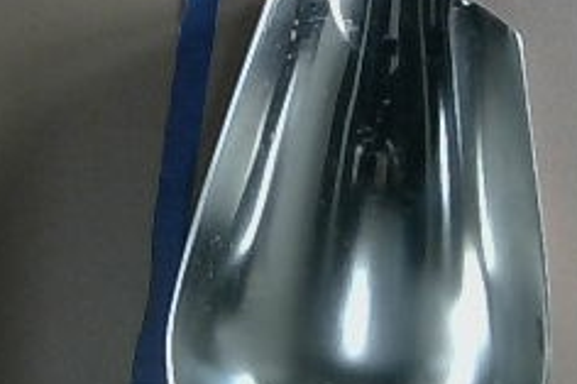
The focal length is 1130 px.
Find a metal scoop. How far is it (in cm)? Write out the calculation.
Pixel: (363, 294)
Opposite edges: (172, 300), (546, 300)
Size in the image = 546 - 172 = 374 px
Actual size ≈ 10.0 cm
Distance from the camera = focal length × actual size / size in the image = 1130 × 10.0 / 374 = 30.2 cm
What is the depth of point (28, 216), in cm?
31.8
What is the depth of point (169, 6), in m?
0.317
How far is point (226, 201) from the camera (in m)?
0.298
